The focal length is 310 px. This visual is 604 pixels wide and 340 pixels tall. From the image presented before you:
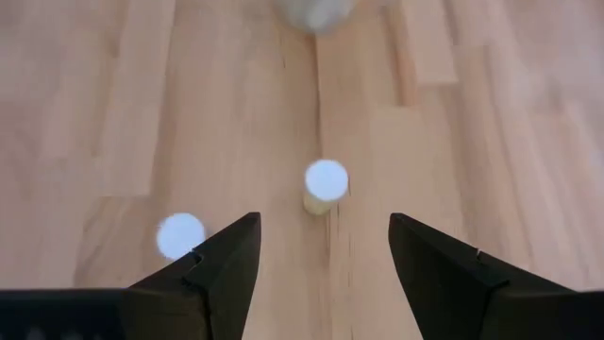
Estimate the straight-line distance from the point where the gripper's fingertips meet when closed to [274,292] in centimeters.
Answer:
13.4

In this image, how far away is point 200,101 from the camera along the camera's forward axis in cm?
26.8

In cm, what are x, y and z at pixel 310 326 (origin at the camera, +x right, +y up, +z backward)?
(0.7, -10.9, -21.4)

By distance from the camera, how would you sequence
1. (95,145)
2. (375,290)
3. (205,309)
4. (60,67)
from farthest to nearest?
(60,67)
(95,145)
(375,290)
(205,309)

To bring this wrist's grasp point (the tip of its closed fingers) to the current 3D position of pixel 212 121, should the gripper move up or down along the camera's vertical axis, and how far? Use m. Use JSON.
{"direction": "up", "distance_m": 0.062}

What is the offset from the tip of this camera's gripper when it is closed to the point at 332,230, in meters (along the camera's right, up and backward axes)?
(0.015, -0.027, -0.127)

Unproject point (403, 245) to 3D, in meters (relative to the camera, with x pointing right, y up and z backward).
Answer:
(0.032, -0.023, -0.094)

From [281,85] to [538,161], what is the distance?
236 millimetres

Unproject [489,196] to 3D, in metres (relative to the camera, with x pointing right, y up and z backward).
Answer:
(0.157, -0.021, -0.251)

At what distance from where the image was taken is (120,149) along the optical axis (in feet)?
0.821

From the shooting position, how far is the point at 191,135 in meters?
0.257

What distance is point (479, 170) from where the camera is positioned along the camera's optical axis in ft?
0.849

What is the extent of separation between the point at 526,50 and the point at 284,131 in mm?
259

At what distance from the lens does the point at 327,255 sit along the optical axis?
0.756ft

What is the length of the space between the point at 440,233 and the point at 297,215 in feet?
0.522

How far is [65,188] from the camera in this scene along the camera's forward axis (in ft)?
0.780

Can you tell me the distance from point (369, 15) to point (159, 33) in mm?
207

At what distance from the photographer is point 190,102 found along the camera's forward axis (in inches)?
10.50

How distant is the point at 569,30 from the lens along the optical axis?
0.315 m

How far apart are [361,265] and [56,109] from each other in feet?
0.939

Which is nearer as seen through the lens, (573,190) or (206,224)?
(206,224)

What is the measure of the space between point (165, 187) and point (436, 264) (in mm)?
217

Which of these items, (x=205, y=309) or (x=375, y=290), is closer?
(x=205, y=309)

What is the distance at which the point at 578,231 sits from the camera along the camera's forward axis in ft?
0.806

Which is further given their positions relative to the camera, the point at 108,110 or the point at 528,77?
the point at 528,77

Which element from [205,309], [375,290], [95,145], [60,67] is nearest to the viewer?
[205,309]

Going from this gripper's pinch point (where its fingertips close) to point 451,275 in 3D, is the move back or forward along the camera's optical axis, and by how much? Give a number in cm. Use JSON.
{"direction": "back", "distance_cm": 3.9}
